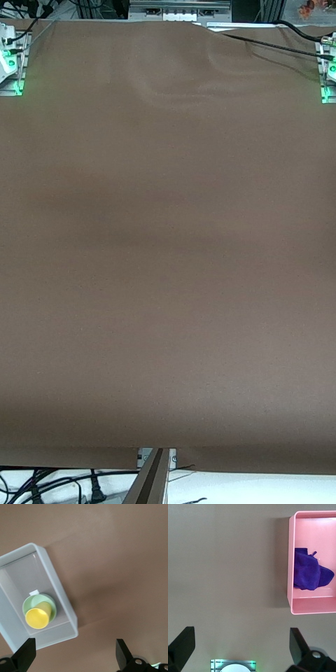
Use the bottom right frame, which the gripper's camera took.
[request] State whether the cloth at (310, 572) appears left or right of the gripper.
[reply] right
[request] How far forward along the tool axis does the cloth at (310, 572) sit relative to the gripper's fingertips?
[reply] 39.1 cm
